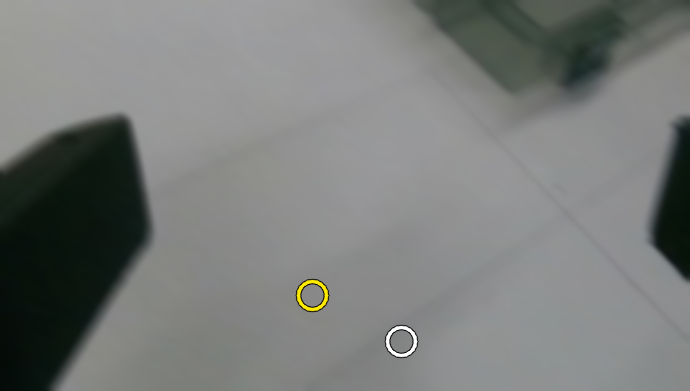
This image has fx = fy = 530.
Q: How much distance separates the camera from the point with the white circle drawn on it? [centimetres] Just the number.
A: 18.1
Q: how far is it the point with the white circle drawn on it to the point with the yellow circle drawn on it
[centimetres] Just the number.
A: 3.5
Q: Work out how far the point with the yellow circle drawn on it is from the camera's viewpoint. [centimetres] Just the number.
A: 18.8
